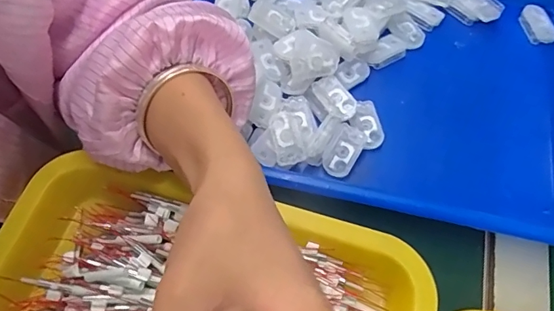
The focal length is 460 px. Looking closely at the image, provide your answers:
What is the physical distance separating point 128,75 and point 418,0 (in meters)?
0.268

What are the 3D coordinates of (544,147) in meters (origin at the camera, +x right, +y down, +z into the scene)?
(0.227, -0.007, 0.391)

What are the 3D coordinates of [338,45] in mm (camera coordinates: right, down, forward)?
(47, -83, 346)

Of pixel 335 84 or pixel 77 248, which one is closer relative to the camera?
pixel 77 248

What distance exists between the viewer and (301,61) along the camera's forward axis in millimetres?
336

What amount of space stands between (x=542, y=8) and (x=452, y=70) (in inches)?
3.88

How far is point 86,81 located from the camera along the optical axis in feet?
0.879

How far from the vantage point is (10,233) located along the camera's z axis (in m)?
0.283

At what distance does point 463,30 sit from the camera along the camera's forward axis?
39.3 cm

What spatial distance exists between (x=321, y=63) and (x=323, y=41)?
0.062 feet

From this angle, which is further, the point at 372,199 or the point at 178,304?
the point at 372,199

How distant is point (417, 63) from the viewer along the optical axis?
1.259ft

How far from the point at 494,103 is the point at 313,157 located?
0.613 feet

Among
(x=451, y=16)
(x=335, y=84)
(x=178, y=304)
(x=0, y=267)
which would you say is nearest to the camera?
(x=178, y=304)

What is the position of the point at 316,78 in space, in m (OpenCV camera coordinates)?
(0.030, -0.058, 0.344)

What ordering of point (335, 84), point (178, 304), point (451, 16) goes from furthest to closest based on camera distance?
point (451, 16) > point (335, 84) > point (178, 304)

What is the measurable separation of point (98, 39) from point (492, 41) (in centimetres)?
31.6

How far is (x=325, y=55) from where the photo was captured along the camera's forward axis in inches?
13.57

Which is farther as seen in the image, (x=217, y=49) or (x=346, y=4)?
(x=346, y=4)

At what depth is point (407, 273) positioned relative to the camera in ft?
0.898

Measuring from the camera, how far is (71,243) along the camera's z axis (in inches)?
11.68

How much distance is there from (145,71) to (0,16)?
0.078m

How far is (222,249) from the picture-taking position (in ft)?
0.559
